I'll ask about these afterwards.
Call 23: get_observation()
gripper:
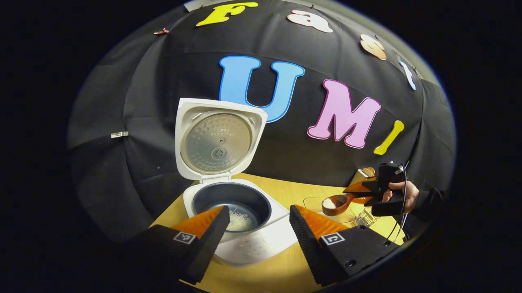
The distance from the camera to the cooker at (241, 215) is 36.6 cm.
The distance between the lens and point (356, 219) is 39.1 cm.
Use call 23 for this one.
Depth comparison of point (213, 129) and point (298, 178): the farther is point (298, 178).
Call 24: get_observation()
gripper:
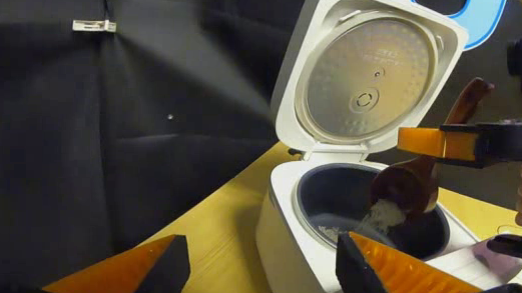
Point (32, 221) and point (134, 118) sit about 38.0 cm from each other.
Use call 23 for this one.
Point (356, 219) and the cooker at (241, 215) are 50.6 cm apart.
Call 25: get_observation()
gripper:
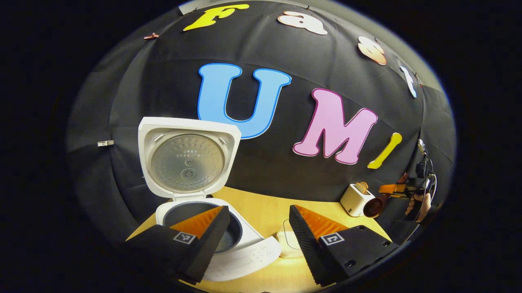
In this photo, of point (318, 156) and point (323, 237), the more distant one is point (318, 156).
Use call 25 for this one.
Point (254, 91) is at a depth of 40.3 cm.
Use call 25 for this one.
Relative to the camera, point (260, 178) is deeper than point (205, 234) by 52.1 cm.
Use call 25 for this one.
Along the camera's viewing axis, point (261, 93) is 40.3 cm out.
